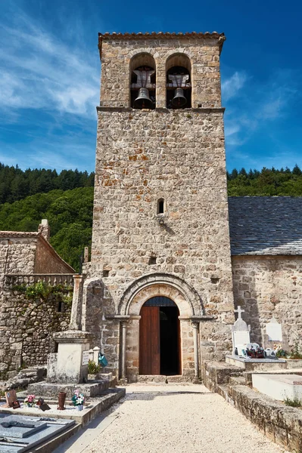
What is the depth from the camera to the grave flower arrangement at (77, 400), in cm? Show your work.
Opposite edges: (78, 390), (78, 410)
True size parallel to the image plane ≈ 33.0 cm
Size in the image = 410 - 390 = 20 px
Focal length ≈ 340 px
Depth = focal length * true size / size in the image = 340 * 33.0 / 20 = 561.0 cm
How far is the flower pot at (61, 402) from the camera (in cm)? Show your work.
Opposite edges: (62, 391), (61, 410)
True size parallel to the image plane ≈ 29.8 cm
Size in the image = sqrt((62 - 61)^2 + (410 - 391)^2) = 19 px
Depth = focal length * true size / size in the image = 340 * 29.8 / 19 = 533.3 cm
